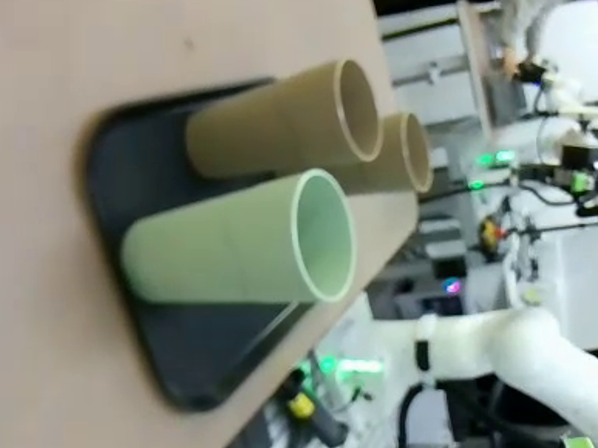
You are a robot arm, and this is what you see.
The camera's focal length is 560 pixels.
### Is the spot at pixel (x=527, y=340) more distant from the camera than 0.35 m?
Yes.

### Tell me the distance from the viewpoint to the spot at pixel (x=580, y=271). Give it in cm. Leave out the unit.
227.3

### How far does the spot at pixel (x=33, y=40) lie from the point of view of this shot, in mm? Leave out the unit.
362

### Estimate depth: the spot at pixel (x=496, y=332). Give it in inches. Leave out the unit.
33.9

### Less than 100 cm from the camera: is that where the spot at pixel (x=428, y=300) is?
No.

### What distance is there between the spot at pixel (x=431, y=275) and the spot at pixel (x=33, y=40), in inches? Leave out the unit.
100.0

